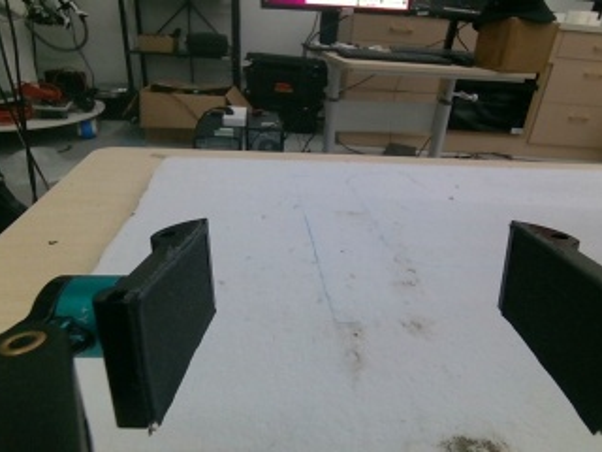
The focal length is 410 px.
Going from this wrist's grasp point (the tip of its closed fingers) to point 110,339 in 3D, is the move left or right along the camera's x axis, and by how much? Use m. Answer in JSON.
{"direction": "left", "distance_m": 0.046}

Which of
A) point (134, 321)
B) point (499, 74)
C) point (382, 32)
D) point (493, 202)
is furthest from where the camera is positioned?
point (382, 32)

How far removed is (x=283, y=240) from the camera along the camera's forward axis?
303mm

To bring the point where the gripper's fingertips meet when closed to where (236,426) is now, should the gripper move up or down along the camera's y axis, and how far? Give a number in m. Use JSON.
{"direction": "down", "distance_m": 0.074}

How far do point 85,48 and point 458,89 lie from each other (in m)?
2.462

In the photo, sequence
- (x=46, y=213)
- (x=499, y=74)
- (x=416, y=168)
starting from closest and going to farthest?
(x=46, y=213) → (x=416, y=168) → (x=499, y=74)

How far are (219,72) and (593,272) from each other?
3035 mm

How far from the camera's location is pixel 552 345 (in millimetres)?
83

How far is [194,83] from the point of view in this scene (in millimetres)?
2882

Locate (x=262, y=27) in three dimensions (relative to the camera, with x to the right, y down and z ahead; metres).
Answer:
(-0.263, -1.369, 2.804)

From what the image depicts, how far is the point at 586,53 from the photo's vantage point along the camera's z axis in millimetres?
2323

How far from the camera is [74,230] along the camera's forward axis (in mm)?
310

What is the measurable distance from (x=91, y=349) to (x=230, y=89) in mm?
2667

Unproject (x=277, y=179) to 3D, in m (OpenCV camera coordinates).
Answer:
(-0.023, -0.046, 0.404)

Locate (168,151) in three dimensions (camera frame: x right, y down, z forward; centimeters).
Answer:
(-15.7, -8.9, 49.0)

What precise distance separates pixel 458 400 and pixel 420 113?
6.228 feet

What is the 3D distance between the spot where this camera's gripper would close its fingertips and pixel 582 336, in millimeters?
55

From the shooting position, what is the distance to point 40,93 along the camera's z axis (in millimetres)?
2227

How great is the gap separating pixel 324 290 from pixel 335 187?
0.533 feet

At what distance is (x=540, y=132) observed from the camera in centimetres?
254.5

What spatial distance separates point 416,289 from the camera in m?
0.258

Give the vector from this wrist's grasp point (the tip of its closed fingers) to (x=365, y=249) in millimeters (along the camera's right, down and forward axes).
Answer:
(33, 11, 185)

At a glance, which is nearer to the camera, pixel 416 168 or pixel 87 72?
pixel 416 168

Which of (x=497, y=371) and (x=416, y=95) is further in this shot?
(x=416, y=95)

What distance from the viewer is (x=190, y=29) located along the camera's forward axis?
2.850 meters

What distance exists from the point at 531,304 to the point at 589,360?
0.76 inches

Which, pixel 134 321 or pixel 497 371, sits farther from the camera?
pixel 497 371
